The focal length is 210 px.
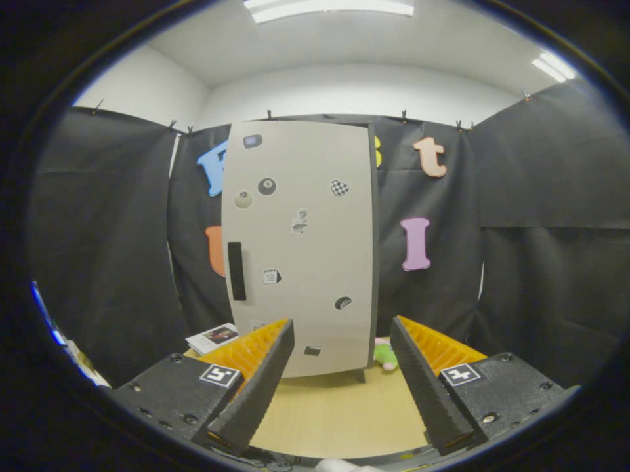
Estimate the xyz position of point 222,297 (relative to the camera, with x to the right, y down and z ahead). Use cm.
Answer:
(-50.2, 37.1, 103.6)

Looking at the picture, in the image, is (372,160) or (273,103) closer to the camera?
(372,160)

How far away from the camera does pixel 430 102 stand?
3.367ft

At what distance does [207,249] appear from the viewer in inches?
42.66

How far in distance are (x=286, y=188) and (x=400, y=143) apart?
925 mm

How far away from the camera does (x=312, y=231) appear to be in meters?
0.499

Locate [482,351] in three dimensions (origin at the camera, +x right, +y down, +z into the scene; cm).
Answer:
(99.7, 80.9, 81.5)

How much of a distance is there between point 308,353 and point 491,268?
1.105m

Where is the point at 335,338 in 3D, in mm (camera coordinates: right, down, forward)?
(48, 318, 520)

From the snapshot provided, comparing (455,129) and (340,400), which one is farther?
(455,129)

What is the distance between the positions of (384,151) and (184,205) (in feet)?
3.954

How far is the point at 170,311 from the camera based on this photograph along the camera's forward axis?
0.985m

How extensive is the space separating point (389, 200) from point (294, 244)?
74.7 centimetres

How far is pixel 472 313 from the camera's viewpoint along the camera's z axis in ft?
3.265

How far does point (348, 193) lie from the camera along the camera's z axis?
514mm

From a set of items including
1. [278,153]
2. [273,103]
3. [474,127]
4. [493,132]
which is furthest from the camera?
[273,103]

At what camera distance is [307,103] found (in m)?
1.132

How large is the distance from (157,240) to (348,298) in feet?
3.654

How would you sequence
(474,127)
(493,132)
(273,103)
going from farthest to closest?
(273,103)
(474,127)
(493,132)

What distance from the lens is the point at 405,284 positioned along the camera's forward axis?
1.051 m

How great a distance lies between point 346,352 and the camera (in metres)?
0.528

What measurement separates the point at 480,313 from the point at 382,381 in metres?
0.862

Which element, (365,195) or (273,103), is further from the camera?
(273,103)
